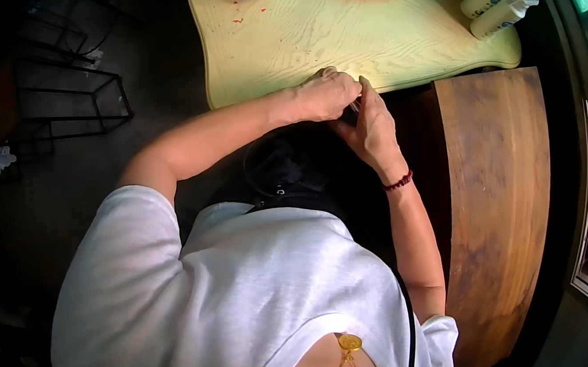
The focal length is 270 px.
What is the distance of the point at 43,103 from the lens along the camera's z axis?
131.0 cm

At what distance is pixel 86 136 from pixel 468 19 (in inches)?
82.83

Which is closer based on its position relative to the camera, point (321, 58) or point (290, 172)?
point (321, 58)

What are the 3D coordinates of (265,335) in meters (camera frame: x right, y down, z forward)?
(-0.015, 0.106, 0.167)

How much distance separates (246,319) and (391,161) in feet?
0.876

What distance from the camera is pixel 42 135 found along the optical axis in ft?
4.623

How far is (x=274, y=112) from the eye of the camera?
32.8 centimetres

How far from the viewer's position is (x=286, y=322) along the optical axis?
0.182 meters

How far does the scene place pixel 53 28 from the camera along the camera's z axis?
125.4 cm

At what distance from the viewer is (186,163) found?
12.54 inches

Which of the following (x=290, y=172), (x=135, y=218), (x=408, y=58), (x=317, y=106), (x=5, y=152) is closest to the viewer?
(x=135, y=218)

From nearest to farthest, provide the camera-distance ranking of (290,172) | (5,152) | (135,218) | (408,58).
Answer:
1. (135,218)
2. (408,58)
3. (290,172)
4. (5,152)

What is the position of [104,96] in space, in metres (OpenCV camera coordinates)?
(-1.174, -0.533, 1.347)

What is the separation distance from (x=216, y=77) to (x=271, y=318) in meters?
0.528

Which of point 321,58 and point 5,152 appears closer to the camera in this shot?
point 321,58

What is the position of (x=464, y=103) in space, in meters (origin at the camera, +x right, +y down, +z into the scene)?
(0.341, -0.140, 0.441)

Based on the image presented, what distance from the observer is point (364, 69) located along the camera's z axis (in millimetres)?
534

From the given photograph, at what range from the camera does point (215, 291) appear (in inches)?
7.12

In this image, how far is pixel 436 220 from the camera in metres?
0.573

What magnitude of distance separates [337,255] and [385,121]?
191 mm

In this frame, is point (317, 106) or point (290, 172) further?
point (290, 172)

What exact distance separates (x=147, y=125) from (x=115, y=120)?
0.272 metres

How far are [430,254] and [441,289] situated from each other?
6.4 cm
